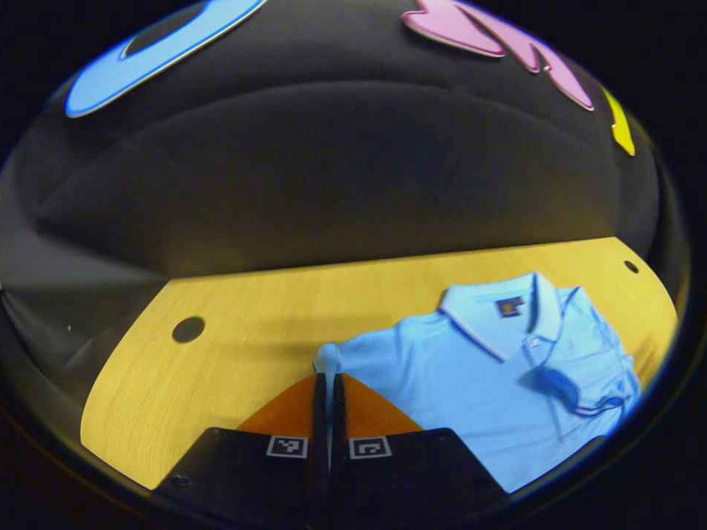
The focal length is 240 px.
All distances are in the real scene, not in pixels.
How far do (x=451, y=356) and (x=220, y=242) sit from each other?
0.956 ft

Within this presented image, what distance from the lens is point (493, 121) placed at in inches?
6.28

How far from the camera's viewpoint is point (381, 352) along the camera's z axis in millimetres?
205

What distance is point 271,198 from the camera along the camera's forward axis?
0.21 metres

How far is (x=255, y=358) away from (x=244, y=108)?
0.26 metres

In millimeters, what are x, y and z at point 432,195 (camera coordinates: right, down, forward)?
(85, -83, 228)

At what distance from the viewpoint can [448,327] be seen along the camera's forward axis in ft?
0.72

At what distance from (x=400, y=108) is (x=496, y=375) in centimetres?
28.2

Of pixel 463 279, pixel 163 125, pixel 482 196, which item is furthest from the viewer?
pixel 463 279

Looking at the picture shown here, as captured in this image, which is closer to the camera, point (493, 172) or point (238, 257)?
point (493, 172)

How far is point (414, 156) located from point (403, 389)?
23.7 centimetres

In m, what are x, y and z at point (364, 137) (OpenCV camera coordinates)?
(0.012, -0.125, 0.174)

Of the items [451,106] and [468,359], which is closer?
[451,106]

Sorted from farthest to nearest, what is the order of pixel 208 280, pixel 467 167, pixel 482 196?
1. pixel 208 280
2. pixel 482 196
3. pixel 467 167

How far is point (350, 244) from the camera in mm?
274

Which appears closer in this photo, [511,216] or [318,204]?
[318,204]

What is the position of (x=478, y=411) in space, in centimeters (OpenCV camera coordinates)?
(11.1, 14.0, 14.1)

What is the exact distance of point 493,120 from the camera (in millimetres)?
158

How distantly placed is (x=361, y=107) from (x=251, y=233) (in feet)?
0.62

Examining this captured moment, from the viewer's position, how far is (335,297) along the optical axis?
0.27 meters

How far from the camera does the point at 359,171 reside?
200 mm

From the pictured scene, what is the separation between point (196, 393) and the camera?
15.8cm

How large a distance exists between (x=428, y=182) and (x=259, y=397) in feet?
0.92
